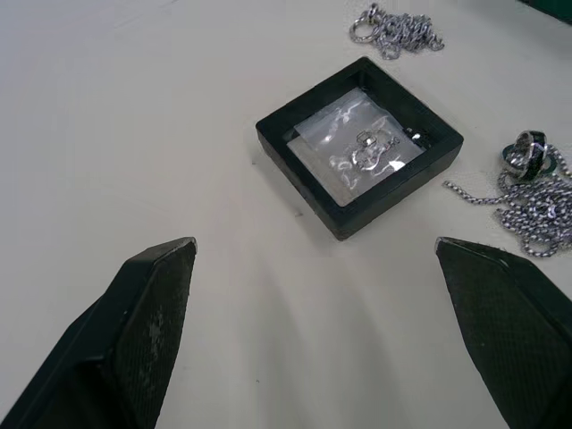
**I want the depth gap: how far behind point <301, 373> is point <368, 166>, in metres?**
Around 0.026 m.

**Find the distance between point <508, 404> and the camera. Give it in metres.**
Around 0.070 m.

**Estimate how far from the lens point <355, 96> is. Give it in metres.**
Around 0.183 m.

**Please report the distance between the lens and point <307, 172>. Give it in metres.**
Around 0.159 m.

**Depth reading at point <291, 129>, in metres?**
Around 0.179 m.

